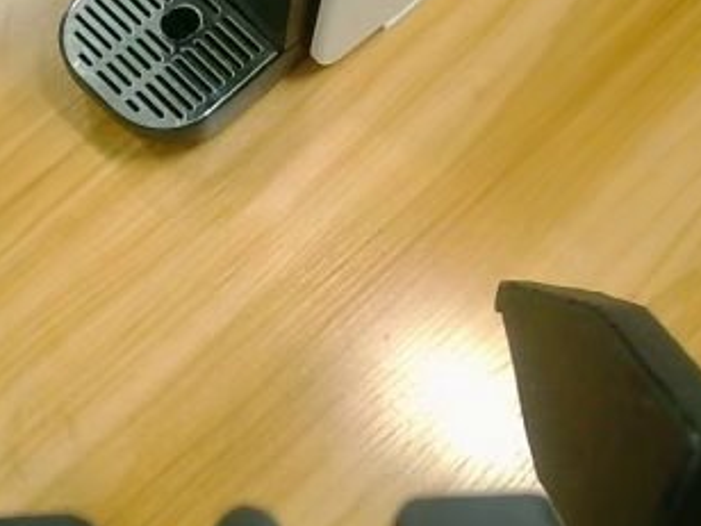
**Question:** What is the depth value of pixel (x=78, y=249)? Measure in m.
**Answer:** 0.298

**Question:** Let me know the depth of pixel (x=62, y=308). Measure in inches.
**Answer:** 11.3

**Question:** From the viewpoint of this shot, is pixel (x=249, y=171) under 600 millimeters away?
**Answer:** yes

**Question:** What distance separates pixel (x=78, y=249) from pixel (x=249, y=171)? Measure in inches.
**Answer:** 3.5

